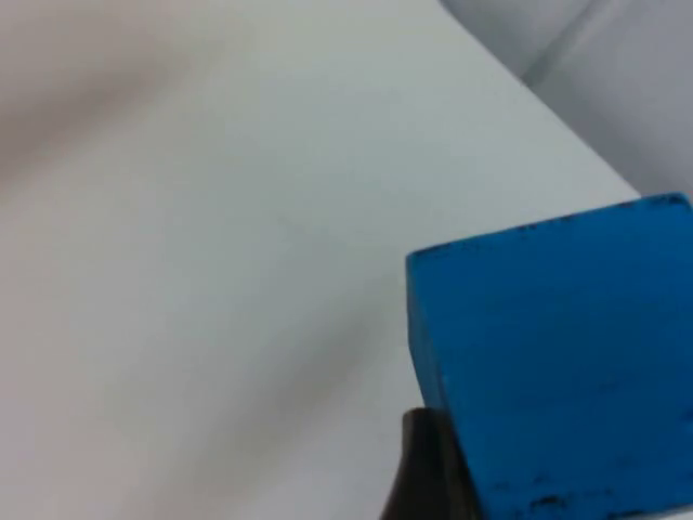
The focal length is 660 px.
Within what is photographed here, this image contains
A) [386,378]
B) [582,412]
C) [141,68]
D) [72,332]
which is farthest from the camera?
[141,68]

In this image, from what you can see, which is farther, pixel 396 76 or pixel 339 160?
pixel 396 76

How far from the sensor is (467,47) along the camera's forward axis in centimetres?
47.1

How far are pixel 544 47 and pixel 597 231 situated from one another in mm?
410

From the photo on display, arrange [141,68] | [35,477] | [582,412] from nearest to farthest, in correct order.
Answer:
[582,412], [35,477], [141,68]

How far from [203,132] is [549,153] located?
0.765 ft

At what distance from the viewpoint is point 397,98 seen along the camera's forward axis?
1.392 ft

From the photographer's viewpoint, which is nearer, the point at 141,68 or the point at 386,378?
the point at 386,378

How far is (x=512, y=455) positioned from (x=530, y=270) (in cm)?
3.2

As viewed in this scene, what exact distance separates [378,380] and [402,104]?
0.620 feet

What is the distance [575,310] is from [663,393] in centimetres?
1.8

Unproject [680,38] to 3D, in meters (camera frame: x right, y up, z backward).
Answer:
(0.209, 0.150, -0.415)

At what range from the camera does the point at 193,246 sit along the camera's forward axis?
32.8 cm

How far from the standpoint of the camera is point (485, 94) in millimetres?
455

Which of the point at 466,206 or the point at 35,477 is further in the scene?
the point at 466,206

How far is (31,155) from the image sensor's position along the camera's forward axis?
0.321m

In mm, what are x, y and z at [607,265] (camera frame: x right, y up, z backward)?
(43, 2, -109)

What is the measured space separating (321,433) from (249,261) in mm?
93

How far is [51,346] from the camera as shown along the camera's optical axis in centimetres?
28.4

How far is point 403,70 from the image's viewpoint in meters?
0.438

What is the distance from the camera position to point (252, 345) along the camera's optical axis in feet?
1.032

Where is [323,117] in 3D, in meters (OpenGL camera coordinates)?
(-0.013, 0.097, -0.395)

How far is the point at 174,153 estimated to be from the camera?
0.348m
